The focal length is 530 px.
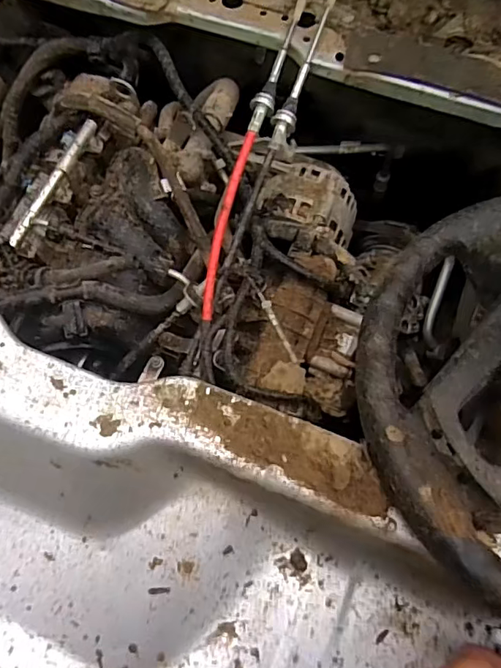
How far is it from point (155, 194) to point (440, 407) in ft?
1.347

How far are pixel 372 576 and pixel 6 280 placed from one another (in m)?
0.475

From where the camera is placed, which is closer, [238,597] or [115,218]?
[238,597]

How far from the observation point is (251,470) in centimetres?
40.9

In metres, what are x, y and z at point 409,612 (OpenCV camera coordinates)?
(0.140, 0.244, 0.468)

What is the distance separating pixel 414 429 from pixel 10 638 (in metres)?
0.390

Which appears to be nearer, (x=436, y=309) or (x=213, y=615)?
(x=213, y=615)

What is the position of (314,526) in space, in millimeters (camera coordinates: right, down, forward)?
(58, 175, 486)

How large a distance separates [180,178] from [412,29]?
0.438 metres

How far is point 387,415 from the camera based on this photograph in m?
0.384

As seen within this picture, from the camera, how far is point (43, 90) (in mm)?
725

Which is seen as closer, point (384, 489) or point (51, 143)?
point (384, 489)

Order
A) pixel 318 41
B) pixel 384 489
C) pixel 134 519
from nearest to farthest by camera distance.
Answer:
1. pixel 384 489
2. pixel 134 519
3. pixel 318 41

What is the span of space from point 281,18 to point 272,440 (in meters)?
0.488

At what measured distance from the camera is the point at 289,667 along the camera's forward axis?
456mm

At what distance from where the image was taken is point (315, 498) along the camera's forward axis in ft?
1.297

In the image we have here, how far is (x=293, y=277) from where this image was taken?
0.571 meters

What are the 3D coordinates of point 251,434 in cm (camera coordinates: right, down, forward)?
(0.1, 7.8, 41.6)

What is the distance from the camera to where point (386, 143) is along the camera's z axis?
0.785 m

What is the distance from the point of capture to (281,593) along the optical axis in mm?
476

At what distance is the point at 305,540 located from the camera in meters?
0.485

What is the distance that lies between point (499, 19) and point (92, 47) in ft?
1.984

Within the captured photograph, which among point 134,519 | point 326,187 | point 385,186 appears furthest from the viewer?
point 385,186
